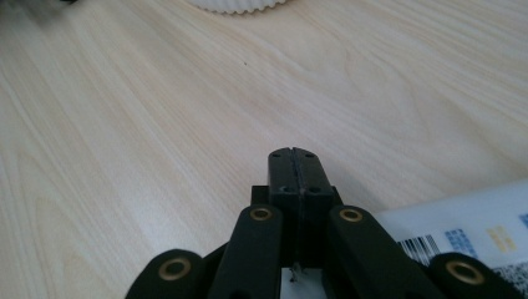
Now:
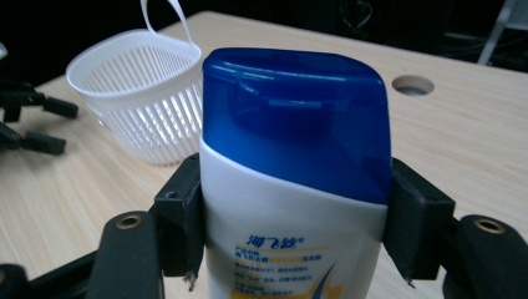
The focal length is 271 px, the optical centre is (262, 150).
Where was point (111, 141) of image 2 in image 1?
out of view
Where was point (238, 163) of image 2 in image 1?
out of view
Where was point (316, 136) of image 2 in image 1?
moved
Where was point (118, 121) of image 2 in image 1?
out of view
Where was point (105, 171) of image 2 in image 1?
[146, 25]
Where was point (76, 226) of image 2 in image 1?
[118, 107]
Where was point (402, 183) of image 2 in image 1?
on the gripper
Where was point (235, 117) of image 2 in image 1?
moved
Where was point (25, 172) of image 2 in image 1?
[30, 28]
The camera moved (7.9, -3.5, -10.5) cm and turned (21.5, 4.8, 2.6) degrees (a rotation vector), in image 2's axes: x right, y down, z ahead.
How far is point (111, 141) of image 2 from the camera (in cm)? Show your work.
Match in image 1: out of view, so can't triangulate
Depth by eye ≈ 35.5 cm
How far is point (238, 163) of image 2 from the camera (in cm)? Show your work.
Match in image 1: out of view, so can't triangulate
Depth by eye ≈ 6.8 cm
